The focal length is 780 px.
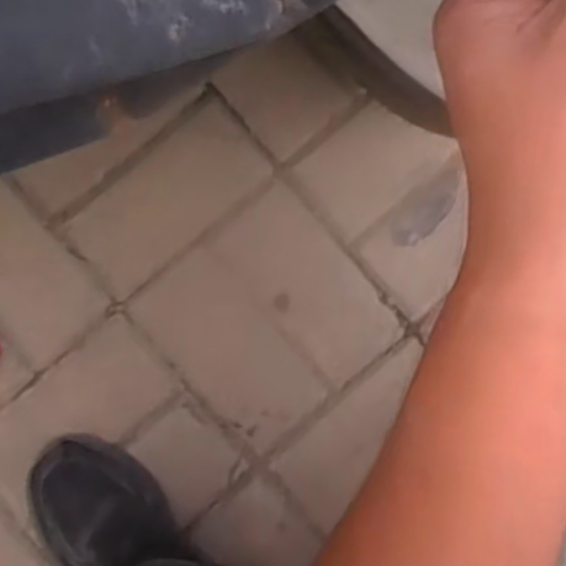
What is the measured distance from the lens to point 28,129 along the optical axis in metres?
0.399

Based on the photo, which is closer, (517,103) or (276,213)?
(517,103)

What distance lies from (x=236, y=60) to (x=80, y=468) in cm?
39.6

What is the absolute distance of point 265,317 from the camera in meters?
0.746

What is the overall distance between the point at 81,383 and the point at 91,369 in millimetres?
15

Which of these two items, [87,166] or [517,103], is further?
[87,166]

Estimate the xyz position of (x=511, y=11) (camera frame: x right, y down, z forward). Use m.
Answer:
(0.066, -0.078, 0.225)

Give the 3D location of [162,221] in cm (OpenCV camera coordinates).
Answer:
(-11.5, -5.9, 73.5)

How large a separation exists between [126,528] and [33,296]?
0.748 feet

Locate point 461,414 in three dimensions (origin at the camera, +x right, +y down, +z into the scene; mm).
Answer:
(60, 44, 267)

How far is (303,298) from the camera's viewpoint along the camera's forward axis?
749mm

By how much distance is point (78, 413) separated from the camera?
2.362 ft

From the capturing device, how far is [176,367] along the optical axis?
2.395ft

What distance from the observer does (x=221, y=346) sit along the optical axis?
73.9cm

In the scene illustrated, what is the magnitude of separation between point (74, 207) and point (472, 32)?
558mm

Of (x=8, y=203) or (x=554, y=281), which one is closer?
(x=554, y=281)

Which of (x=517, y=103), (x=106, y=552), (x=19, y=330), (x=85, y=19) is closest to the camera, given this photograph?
(x=85, y=19)

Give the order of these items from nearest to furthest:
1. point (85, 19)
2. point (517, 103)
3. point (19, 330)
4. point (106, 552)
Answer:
point (85, 19)
point (517, 103)
point (106, 552)
point (19, 330)

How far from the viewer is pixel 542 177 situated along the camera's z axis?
8.78 inches

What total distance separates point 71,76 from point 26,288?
58.7 centimetres

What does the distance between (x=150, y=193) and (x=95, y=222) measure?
59 millimetres

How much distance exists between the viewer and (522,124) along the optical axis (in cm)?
22.2

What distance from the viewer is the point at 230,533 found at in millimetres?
742
